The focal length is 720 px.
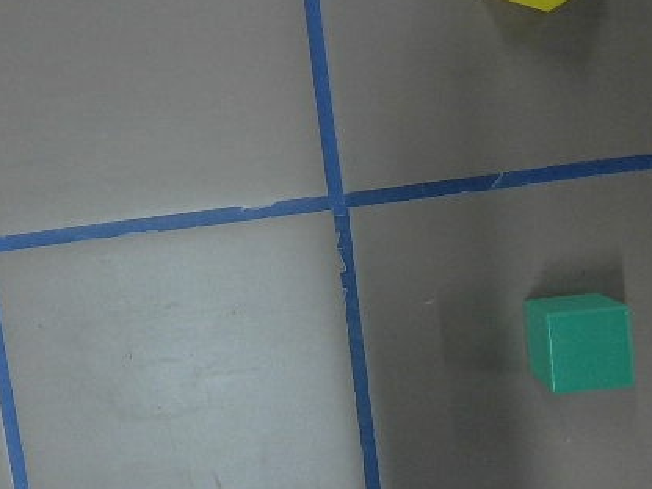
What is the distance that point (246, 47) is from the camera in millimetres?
468

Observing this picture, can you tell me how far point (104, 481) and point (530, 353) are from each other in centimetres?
30.4

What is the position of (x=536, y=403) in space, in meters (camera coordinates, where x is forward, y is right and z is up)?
(0.493, 0.142, -0.107)

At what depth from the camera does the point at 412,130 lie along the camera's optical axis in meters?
0.47

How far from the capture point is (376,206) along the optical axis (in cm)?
47.9

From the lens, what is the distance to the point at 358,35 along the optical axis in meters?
0.47

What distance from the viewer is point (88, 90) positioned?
470 mm

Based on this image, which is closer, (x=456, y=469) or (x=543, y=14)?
(x=543, y=14)

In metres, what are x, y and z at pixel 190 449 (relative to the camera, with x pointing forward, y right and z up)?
(0.496, -0.094, -0.141)

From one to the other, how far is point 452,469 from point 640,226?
0.671 ft

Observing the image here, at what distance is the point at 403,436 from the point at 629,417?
15.2 centimetres

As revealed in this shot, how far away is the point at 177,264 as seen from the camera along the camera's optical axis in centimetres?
48.2

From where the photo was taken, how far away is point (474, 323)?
487mm

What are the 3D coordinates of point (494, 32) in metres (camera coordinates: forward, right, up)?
(0.467, 0.107, 0.135)

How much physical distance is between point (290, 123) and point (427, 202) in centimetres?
10.3

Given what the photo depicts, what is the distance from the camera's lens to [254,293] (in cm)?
48.5

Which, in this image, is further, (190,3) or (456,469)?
(456,469)

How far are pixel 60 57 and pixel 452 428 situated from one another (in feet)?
1.18

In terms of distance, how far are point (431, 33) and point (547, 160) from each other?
0.364 ft

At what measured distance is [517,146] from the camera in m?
0.47
